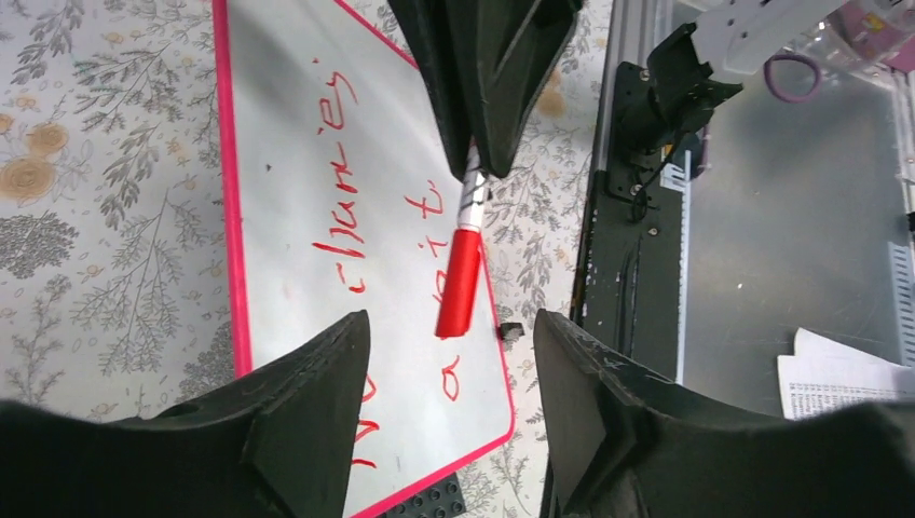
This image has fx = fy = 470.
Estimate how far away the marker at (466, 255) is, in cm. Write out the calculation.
True size ~ 6.5 cm
Edges: (451, 337), (482, 171)
Size in the image = sqrt((482 - 451)**2 + (337 - 171)**2) = 169 px
Distance = focal length * true size / size in the image = 470 * 6.5 / 169 = 18.1 cm
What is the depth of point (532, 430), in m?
0.456
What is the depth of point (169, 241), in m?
0.414
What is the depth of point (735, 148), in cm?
63.3
